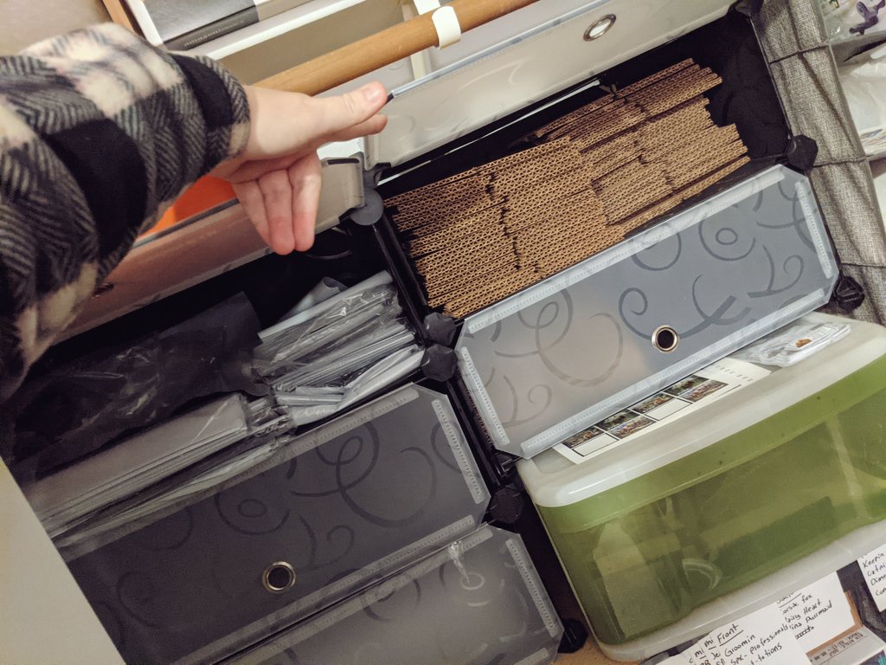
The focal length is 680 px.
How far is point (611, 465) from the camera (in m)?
0.554
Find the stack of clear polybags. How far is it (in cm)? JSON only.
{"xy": [337, 350], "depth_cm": 59.8}
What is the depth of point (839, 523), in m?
0.594
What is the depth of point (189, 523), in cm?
55.2
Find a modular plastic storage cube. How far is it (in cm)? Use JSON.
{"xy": [645, 312], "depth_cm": 61.4}
